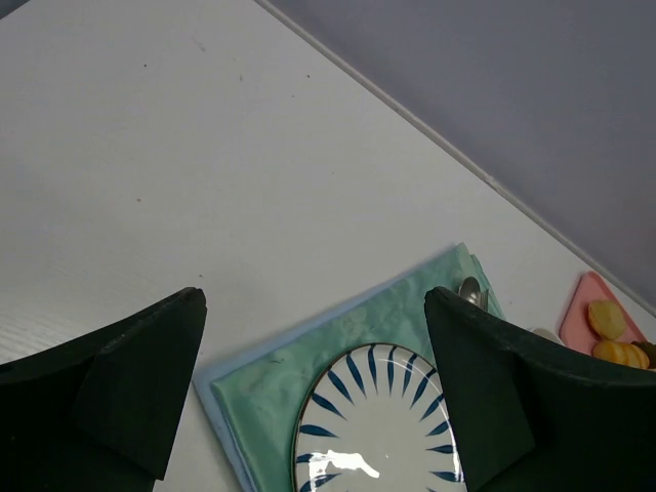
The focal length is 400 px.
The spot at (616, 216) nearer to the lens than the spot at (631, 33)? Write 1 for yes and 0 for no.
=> 0
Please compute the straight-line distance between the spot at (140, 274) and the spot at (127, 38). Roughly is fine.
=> roughly 25cm
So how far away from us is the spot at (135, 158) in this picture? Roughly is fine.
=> roughly 36cm
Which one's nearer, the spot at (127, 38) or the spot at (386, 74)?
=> the spot at (127, 38)
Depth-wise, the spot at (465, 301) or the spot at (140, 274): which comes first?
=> the spot at (465, 301)
